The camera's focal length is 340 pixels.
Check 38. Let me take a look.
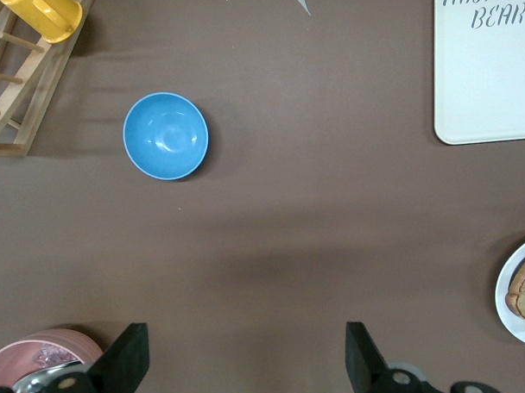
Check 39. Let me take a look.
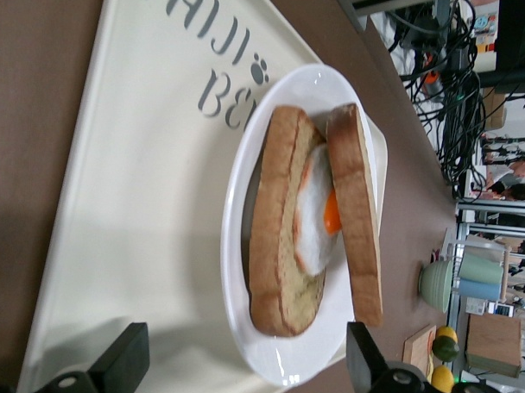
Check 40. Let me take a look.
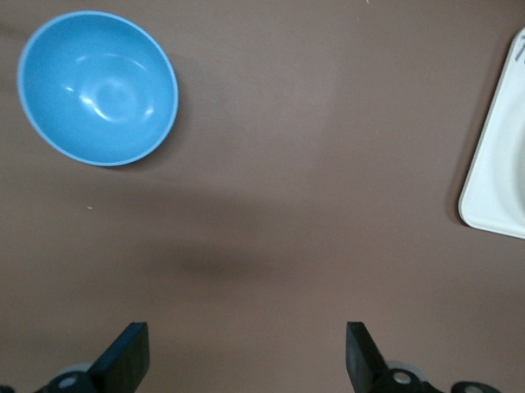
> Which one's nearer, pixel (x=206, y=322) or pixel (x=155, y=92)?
pixel (x=155, y=92)
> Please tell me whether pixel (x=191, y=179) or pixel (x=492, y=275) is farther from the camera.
pixel (x=492, y=275)
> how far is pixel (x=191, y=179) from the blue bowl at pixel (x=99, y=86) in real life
13.0cm
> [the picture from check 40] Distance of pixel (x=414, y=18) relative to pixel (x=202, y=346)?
47.2cm
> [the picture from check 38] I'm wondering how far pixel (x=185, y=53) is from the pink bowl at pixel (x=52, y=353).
59.3cm
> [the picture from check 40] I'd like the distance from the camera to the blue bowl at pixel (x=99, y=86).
34.0cm
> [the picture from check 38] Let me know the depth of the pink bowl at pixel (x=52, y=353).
61.7cm
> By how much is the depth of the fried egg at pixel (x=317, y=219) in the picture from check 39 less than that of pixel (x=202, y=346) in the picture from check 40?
19.8cm
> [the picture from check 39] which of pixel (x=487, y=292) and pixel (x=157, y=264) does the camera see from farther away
pixel (x=487, y=292)
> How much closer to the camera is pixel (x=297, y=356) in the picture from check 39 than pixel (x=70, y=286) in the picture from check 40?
14.7cm
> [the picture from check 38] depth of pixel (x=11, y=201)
61.0cm
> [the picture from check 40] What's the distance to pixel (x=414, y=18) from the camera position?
38.6cm
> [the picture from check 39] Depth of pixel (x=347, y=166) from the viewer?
20.9cm
